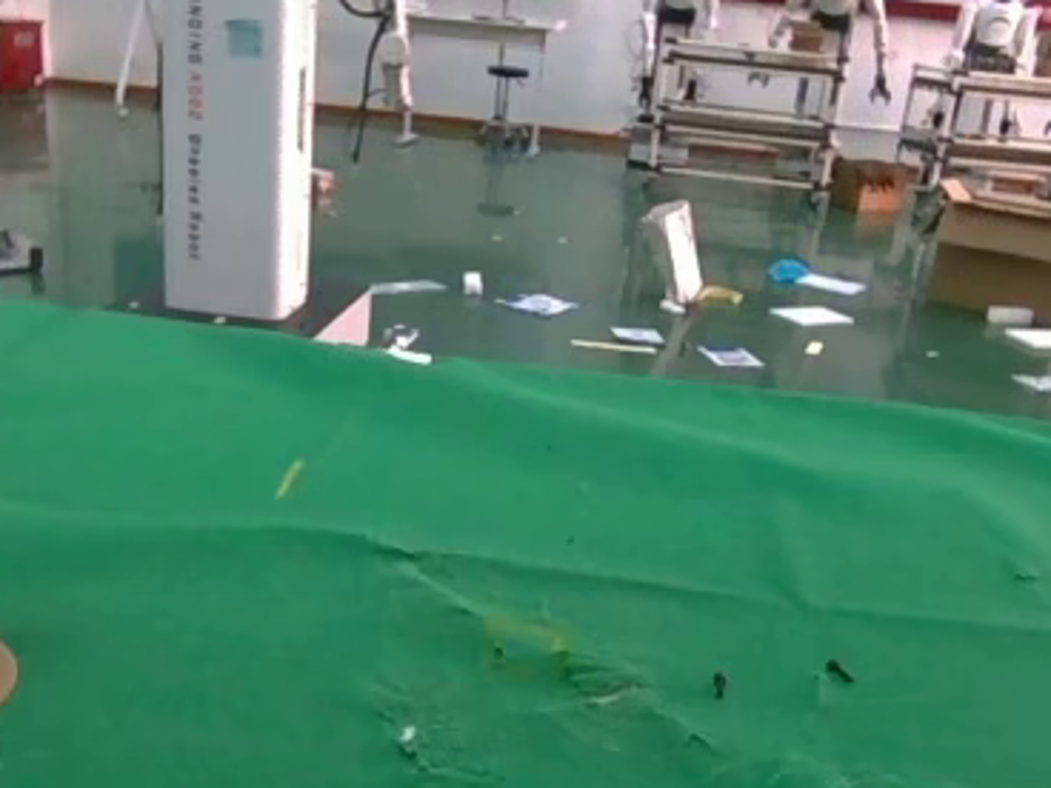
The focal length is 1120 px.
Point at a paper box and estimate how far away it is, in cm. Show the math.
Location: (1009, 252)
Edge pixels: (1015, 304), (1038, 201)
Span in pixels = √((1038 − 1015)² + (304 − 201)²) = 106 px
Actual span ≈ 39.7 cm
Depth = focal length × actual span ÷ span in pixels = 1120 × 39.7 ÷ 106 = 419.5 cm
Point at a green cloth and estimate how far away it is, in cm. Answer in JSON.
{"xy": [369, 626], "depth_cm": 49.1}
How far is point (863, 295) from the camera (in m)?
4.618
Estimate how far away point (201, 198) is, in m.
2.486
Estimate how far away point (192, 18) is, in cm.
234.8
